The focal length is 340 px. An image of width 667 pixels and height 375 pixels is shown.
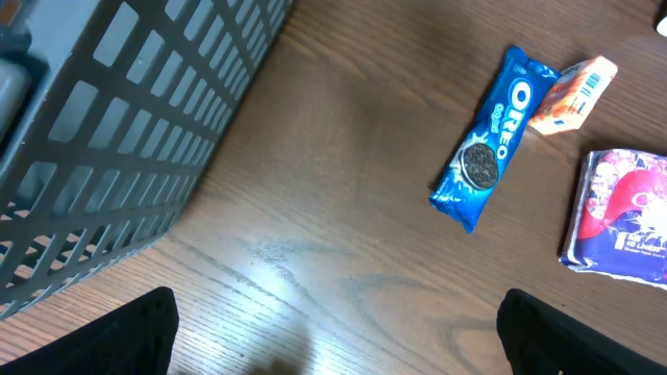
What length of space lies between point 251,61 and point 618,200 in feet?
1.21

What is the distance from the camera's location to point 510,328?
0.09 meters

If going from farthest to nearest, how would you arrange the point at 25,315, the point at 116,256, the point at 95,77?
1. the point at 25,315
2. the point at 116,256
3. the point at 95,77

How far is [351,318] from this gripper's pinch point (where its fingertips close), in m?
0.29

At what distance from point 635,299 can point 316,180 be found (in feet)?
1.22

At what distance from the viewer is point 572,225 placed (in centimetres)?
35.7

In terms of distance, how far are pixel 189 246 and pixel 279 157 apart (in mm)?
137

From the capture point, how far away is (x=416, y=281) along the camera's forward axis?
366 mm

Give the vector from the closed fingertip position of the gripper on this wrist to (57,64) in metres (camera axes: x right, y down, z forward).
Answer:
(-0.091, -0.075, 0.015)

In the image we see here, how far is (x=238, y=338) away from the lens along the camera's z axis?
0.36 meters

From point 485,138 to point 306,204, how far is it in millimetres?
198

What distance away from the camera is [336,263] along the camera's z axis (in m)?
0.37

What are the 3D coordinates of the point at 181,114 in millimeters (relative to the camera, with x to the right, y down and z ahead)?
(-102, -49, 224)

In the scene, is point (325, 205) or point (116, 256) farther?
point (325, 205)

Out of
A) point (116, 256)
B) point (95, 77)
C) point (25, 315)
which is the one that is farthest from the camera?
point (25, 315)

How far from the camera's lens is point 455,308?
0.37 metres

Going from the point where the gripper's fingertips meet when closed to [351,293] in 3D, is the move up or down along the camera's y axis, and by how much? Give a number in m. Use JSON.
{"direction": "down", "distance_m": 0.080}

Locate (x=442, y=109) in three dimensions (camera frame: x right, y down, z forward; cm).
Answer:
(11.8, -8.6, 37.4)

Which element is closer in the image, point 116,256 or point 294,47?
point 116,256

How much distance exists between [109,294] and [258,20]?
32.3cm

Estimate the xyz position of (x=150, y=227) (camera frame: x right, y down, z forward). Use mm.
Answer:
(-160, 34, 290)

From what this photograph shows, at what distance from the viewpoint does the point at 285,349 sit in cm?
36.3

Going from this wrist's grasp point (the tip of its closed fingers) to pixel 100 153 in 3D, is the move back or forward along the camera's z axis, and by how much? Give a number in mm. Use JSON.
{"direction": "forward", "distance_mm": 65}

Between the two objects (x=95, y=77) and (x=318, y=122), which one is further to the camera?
(x=318, y=122)

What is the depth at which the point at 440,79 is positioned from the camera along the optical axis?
1.234 feet

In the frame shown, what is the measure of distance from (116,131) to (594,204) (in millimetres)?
398

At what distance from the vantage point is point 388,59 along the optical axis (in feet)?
1.24
